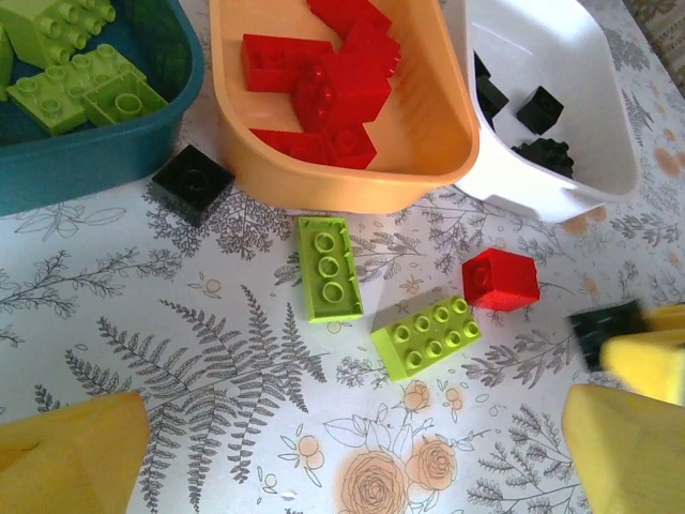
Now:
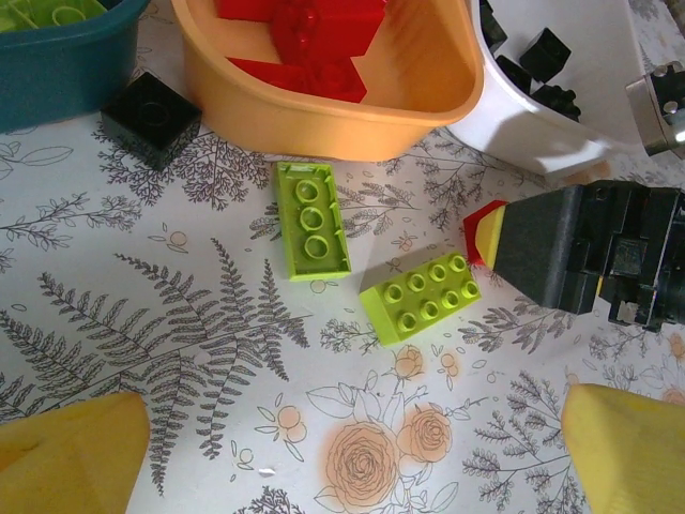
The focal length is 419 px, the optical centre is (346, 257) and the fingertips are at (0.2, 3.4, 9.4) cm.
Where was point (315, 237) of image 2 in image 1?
[331, 283]
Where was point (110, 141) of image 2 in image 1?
[156, 202]
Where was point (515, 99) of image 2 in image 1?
[509, 157]
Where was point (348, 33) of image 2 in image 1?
[360, 106]
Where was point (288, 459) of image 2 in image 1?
[308, 485]
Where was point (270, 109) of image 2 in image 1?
[291, 177]
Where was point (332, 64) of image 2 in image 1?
[346, 130]
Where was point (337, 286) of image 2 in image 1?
[351, 326]
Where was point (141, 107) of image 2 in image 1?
[184, 174]
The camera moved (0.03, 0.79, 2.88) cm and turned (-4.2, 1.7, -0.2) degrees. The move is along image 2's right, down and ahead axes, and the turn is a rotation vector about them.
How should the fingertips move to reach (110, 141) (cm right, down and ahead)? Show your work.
Match in image 1: (156, 202)
Lens distortion: small
Without the rotation = (156, 202) rotated by (4.2, -1.7, 0.2) degrees = (139, 169)
Shift in x = 139 - 110 = 29 px
Pixels from centre = 139 - 346 = -207 px
Depth = (focal length * move right - pixels from centre * move ahead) / shift = (419 * 0.03 - (-207) * 2.88) / 29 = (12.57 - (-596.16)) / 29 = 608.73 / 29 = 21.0 cm
Right of the camera ~ -12.0 cm
Down from the camera ~ -5.9 cm
Offset = (right, down, depth) - fingertips = (-12.0, -5.9, 21.0) - (0.2, 3.4, 9.4) = (-12.2, -9.3, 11.6) cm
Between the fingers? no
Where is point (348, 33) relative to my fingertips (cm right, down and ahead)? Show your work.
Match in image 1: (360, 106)
Lens distortion: small
Without the rotation = (360, 106) rotated by (4.2, -1.7, 0.2) degrees = (348, 70)
Shift in y = 70 - 33 = 37 px
Pixels from centre = 70 - 257 = -187 px
Depth = (focal length * move down - pixels from centre * move ahead) / shift = (419 * 0.79 - (-187) * 2.88) / 37 = (331.01 - (-538.56)) / 37 = 869.57 / 37 = 23.5 cm
Right of the camera = (x - centre x) * depth / focal length = (348 - 346) * 23.5 / 419 = 0.1 cm
Down from the camera = (y - centre y) * depth / focal length = (33 - 257) * 23.5 / 419 = -12.6 cm
Offset = (right, down, depth) - fingertips = (0.1, -12.6, 23.5) - (0.2, 3.4, 9.4) = (-0.1, -16.0, 14.1) cm
Between the fingers? no
